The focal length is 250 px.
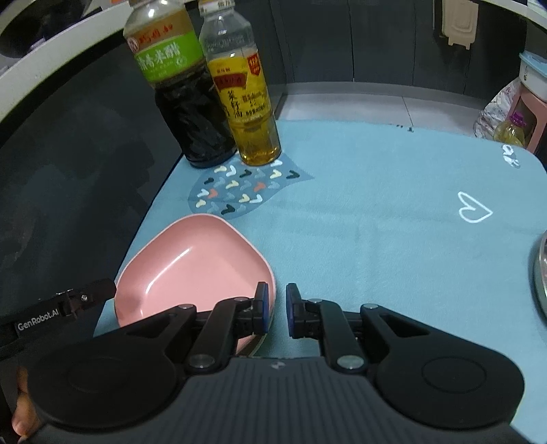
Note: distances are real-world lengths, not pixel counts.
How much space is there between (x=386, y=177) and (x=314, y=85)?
1.261m

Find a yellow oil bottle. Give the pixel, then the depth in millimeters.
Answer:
(246, 95), 228 millimeters

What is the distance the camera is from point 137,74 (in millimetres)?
349

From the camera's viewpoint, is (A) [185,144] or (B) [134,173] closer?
(A) [185,144]

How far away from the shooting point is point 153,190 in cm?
44.9

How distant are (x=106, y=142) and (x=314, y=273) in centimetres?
36.5

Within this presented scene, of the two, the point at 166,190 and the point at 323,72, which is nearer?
the point at 166,190

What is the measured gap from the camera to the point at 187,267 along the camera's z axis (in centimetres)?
23.2

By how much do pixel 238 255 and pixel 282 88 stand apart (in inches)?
51.51

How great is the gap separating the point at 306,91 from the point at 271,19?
1.581 ft

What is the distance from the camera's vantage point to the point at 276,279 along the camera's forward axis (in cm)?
21.9

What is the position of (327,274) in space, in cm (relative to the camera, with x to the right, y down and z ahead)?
(4.4, 4.1, 21.2)

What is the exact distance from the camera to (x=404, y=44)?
35.55 inches

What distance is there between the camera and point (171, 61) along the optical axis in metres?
0.199

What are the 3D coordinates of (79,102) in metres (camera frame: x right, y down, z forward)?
(-0.285, -0.179, 0.252)

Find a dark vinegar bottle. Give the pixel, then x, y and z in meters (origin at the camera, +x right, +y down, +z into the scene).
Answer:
[181,95], at (-0.104, -0.145, 0.241)

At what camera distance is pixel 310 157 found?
29.8 cm

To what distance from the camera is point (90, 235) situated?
1.031 feet

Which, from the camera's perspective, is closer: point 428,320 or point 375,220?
point 428,320
